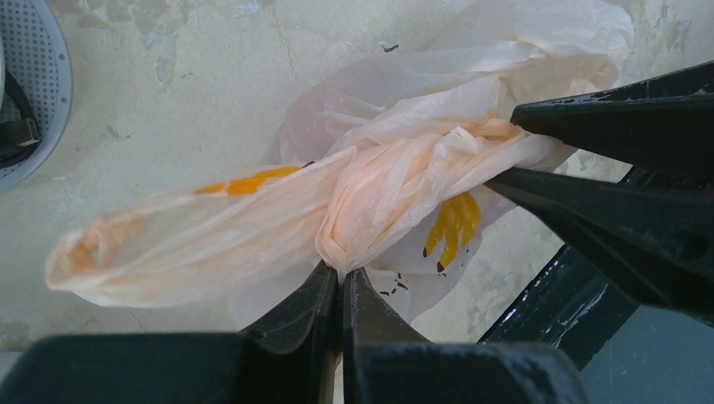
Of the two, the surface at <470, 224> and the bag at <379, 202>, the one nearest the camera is the bag at <379, 202>.
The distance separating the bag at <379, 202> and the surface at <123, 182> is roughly 10 inches.
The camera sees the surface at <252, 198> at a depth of 5 inches.
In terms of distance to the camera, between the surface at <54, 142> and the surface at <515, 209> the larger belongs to the surface at <515, 209>.
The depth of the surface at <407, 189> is 5 inches.
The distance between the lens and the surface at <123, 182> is 11 inches.
